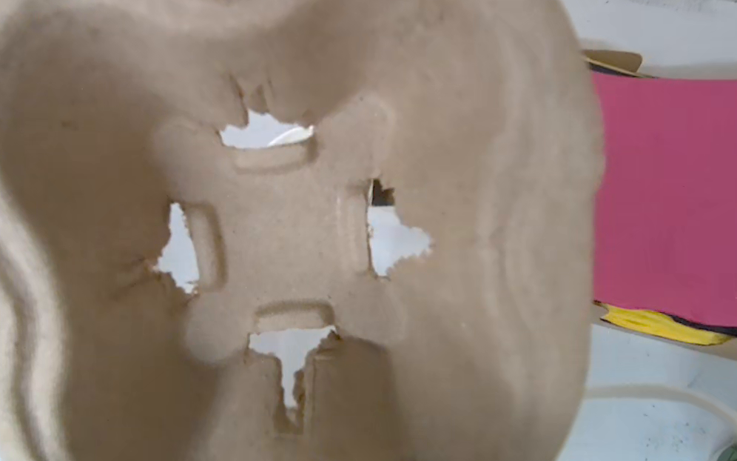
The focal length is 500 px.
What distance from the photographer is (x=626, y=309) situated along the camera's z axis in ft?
1.329

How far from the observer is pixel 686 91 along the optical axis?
18.30 inches

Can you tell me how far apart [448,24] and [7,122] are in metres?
0.062

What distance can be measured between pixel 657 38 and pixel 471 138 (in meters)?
0.564

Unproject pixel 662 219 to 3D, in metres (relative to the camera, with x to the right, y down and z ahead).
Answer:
(0.229, -0.005, 0.433)

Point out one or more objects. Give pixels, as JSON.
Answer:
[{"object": "pulp carrier", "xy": [267, 193]}]

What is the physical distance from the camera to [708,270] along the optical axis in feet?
1.375

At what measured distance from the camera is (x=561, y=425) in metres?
0.081

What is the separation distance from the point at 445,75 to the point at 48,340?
0.230 ft

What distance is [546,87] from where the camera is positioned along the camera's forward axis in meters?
0.073

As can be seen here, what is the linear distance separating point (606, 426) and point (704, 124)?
0.243m

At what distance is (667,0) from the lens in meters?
0.567

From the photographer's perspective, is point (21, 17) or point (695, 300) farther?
point (695, 300)

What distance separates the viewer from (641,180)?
1.449 feet

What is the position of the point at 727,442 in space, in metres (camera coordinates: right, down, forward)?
(0.280, 0.160, 0.421)

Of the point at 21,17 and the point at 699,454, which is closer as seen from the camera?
the point at 21,17

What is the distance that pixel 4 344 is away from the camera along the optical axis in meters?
0.065
